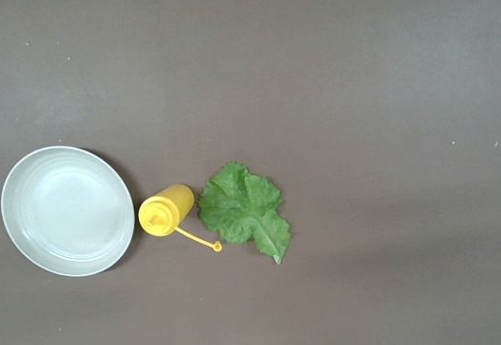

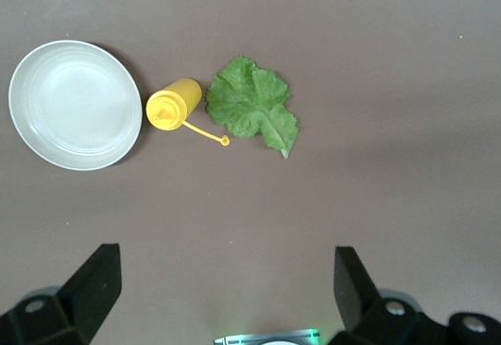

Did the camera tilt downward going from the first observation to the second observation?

yes

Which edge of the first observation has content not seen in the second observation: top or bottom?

top

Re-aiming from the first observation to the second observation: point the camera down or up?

down

